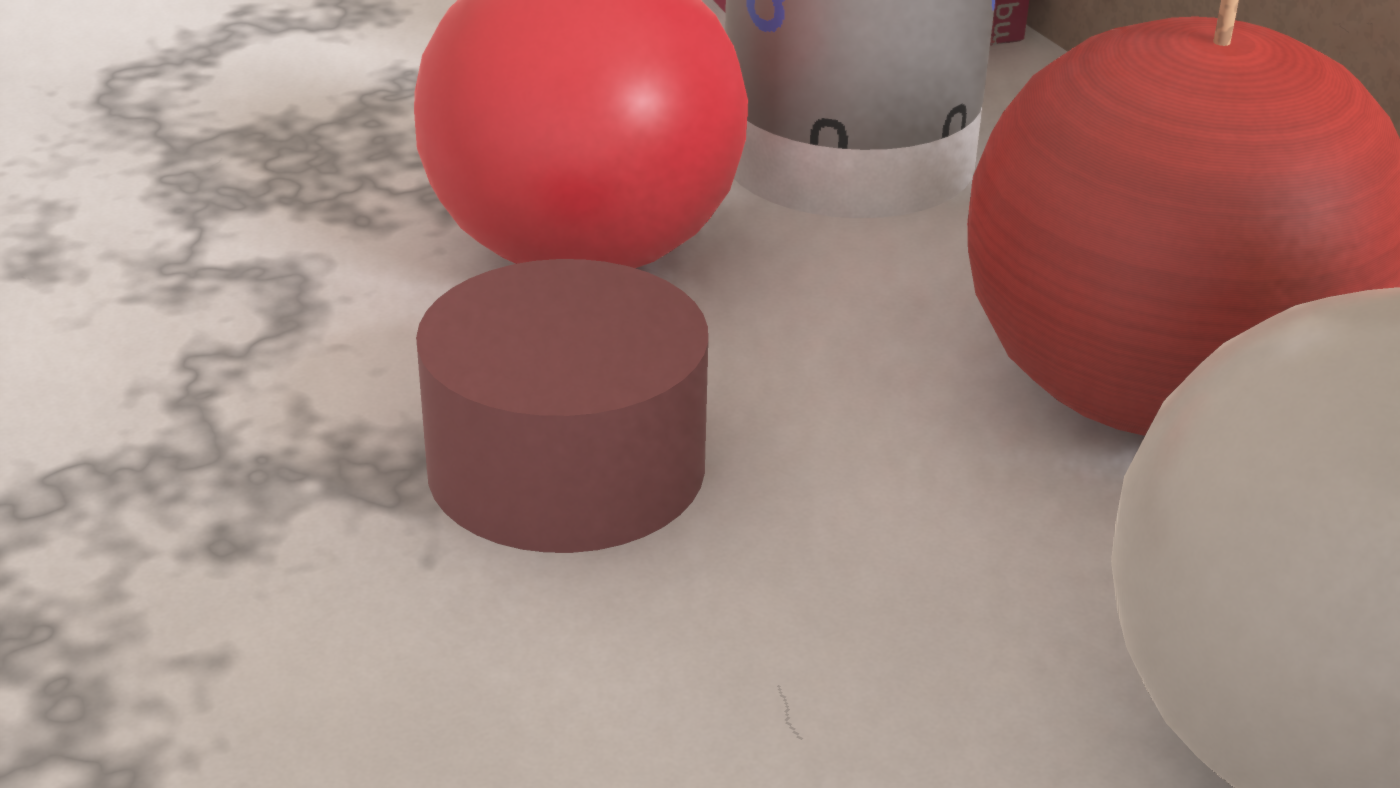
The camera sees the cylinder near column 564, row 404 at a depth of 26.0 cm.
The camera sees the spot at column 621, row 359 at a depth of 26.9 cm.
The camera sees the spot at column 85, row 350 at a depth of 31.4 cm.
